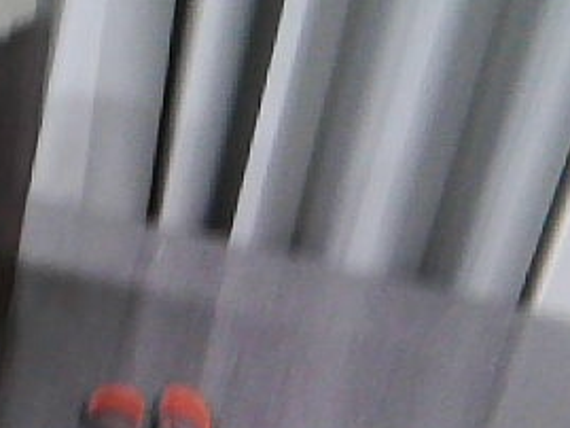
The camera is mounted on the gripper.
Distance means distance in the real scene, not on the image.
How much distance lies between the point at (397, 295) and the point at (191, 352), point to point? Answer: approx 9.8 inches
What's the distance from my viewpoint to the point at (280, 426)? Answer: Roughly 24.9 inches.
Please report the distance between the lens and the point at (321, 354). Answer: Roughly 29.2 inches.
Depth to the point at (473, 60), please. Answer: Its depth is about 35.2 inches.
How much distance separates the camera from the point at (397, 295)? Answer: It's 35.1 inches away.
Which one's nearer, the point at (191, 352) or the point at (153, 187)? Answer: The point at (191, 352).
